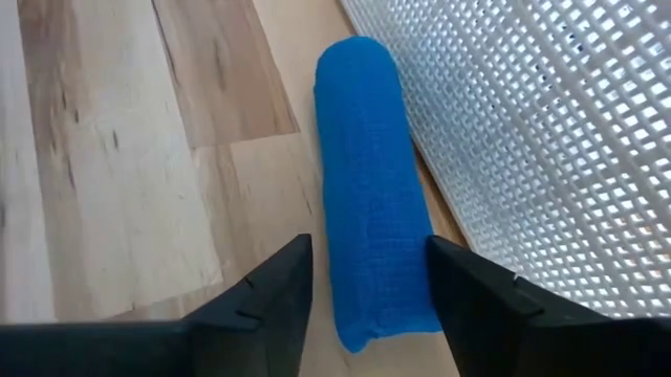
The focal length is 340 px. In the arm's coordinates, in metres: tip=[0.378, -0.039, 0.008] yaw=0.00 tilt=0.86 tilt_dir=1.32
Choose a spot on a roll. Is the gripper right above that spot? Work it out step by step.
Roll: at (369, 189)
Spot straight below the gripper: (371, 248)
Error right in the image: about -0.002 m
Error up in the image: about 0.017 m
Image right, in the arm's axes = (cos(yaw), sin(yaw)) = (cos(0.00), sin(0.00)) = (1.000, 0.000)
Image up, in the arm's axes = (-sin(yaw), cos(yaw)) = (0.000, 1.000)
Move = error right * image right + error up * image up = -0.002 * (1.000, 0.000) + 0.017 * (0.000, 1.000) = (-0.002, 0.017) m
New position = tip + move = (0.378, -0.039) + (-0.002, 0.017) = (0.376, -0.022) m
Length of the move = sqrt((-0.002)^2 + 0.017^2) = 0.017 m
Lined up (within 0.02 m)? 0.017 < 0.02, so yes
